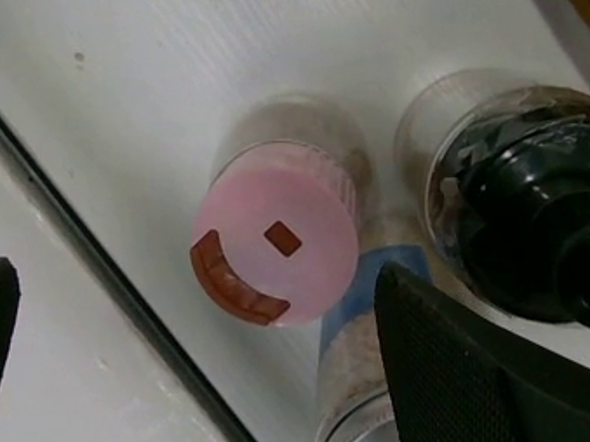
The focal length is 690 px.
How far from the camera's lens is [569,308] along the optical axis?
0.492ft

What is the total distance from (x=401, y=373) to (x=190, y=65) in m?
0.186

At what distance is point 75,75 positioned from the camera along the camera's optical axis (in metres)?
0.283

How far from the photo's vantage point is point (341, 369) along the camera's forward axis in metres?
0.185

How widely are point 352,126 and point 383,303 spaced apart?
14.9 cm

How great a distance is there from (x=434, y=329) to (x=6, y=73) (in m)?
0.243

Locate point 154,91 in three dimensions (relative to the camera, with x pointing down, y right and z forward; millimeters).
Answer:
(-55, -60, 283)

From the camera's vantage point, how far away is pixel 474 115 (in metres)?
0.195

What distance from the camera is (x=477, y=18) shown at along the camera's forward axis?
0.267m

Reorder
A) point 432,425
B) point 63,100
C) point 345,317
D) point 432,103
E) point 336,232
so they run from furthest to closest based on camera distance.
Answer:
point 63,100, point 432,103, point 345,317, point 336,232, point 432,425

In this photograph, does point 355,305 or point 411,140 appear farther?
point 411,140

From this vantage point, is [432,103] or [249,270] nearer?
[249,270]

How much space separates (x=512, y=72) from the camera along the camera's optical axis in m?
0.272

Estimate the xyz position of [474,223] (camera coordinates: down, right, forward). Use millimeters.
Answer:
(0, 45, 179)

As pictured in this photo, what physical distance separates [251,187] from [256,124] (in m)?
0.105

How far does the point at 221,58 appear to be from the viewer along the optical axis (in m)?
0.277

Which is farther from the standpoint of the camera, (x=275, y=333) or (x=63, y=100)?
(x=275, y=333)

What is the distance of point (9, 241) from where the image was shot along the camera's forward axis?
0.300 metres

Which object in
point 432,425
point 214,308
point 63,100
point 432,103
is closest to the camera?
point 432,425

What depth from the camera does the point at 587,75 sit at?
271mm

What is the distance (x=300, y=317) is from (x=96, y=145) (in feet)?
0.477

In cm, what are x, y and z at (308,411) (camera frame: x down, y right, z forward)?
(8.7, 0.6, 31.9)

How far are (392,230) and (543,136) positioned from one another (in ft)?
0.362
